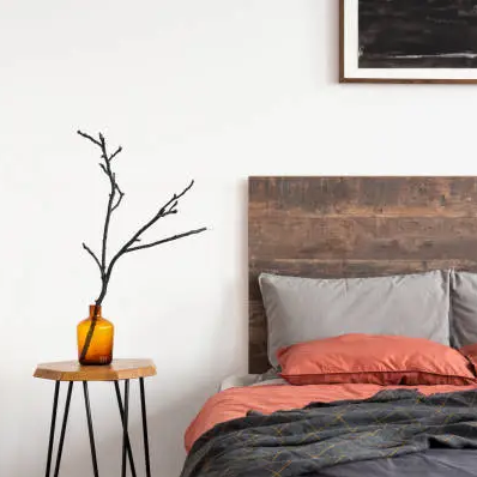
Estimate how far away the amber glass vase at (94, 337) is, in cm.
318.2
